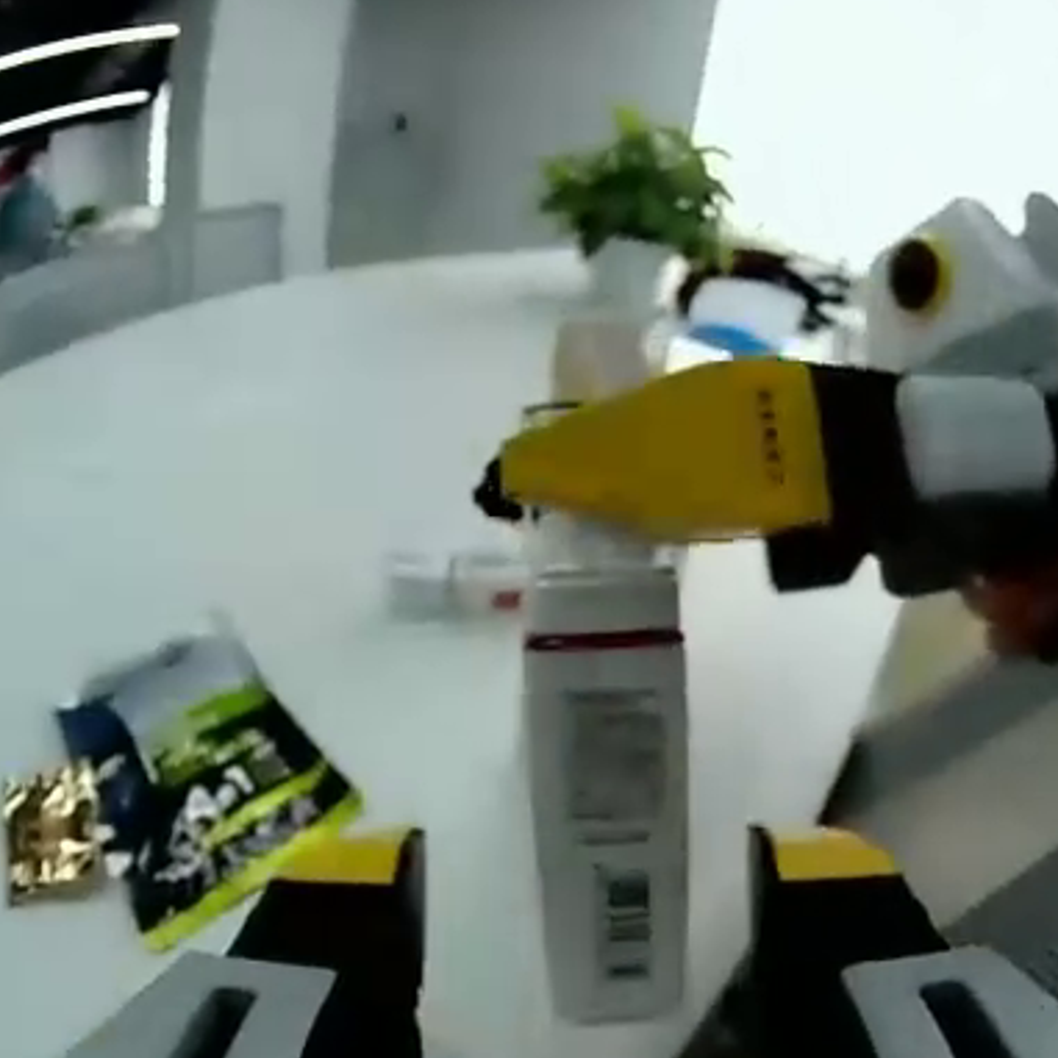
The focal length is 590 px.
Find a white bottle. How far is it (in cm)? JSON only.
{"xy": [606, 734], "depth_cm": 9.1}
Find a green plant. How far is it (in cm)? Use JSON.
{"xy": [651, 187], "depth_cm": 80.5}
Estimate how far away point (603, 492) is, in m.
0.082
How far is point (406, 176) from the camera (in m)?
2.439
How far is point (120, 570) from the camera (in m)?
0.302
